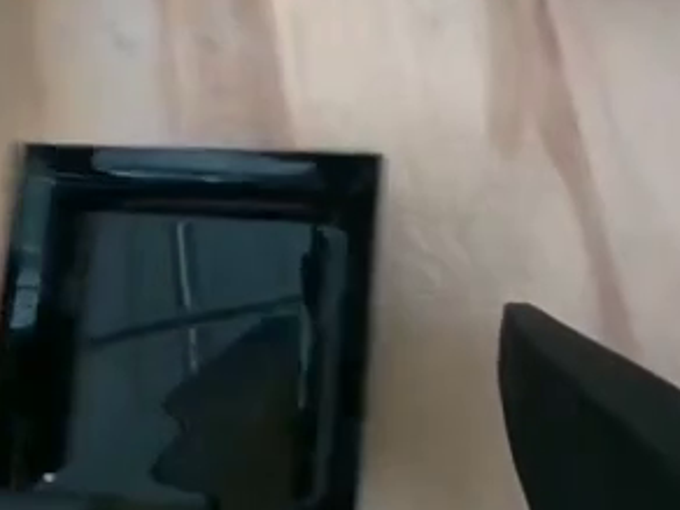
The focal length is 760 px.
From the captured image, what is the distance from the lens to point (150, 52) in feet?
0.46

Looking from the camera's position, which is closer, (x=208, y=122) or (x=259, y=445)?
(x=259, y=445)

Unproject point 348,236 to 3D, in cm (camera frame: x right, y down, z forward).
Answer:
(0.1, -0.3, 11.3)

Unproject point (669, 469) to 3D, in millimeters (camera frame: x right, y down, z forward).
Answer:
(27, 17, 63)

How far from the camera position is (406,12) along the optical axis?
0.13m

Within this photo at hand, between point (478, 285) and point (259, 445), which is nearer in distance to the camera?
point (259, 445)

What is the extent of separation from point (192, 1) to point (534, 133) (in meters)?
0.07

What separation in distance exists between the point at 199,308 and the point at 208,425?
0.148 feet

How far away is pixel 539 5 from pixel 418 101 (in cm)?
2.6

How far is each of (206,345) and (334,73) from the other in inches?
2.12

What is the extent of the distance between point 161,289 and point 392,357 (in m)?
0.04

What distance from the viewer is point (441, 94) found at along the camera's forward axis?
0.13 metres

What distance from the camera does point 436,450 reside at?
0.12m

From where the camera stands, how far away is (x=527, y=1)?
0.420ft

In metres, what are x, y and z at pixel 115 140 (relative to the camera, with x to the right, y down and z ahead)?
(-0.042, -0.022, 0.140)

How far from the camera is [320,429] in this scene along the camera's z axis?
108 millimetres

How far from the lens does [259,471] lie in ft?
0.25

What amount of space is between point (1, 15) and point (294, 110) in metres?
0.07

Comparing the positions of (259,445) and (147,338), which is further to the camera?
(147,338)

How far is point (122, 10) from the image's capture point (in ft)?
0.47

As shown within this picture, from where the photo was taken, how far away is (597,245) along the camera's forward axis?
0.399ft
